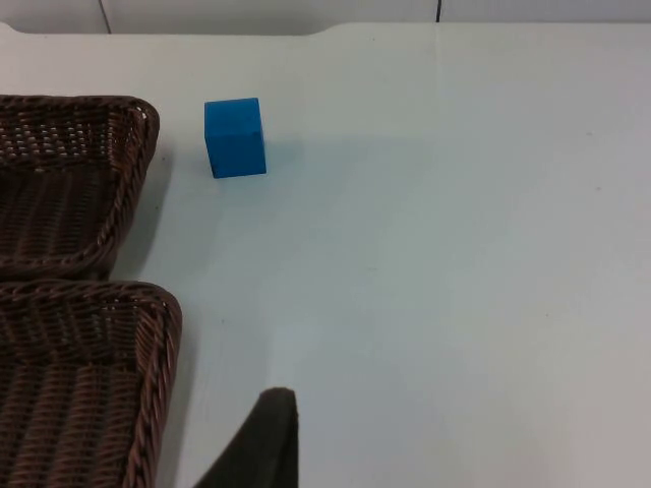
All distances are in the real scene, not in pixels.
Checking: how far is the point at (74, 205) from the point at (297, 185)? No need to be exact. 19 centimeters
What's the z-distance of the point at (297, 185) from the camera? No need to be exact. 56 centimeters
For this image, determine the depth of the point at (186, 110). No need to be exact. 64 centimeters
distance from camera to the point at (28, 86)? No need to be exact. 68 centimeters
